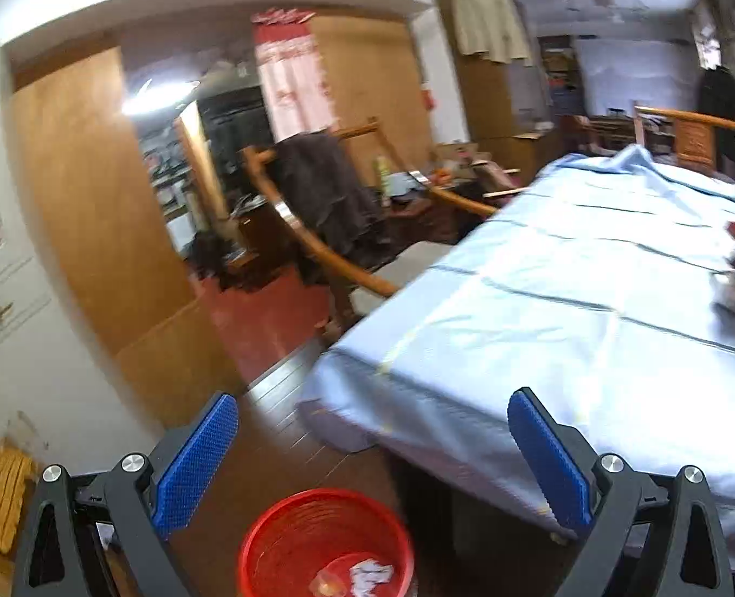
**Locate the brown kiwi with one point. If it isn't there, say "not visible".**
not visible

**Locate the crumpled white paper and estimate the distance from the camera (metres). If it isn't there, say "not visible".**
(370,583), 0.35 meters

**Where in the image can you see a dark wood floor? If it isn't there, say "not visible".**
(275,440)

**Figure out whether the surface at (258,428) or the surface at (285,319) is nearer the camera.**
The surface at (258,428)

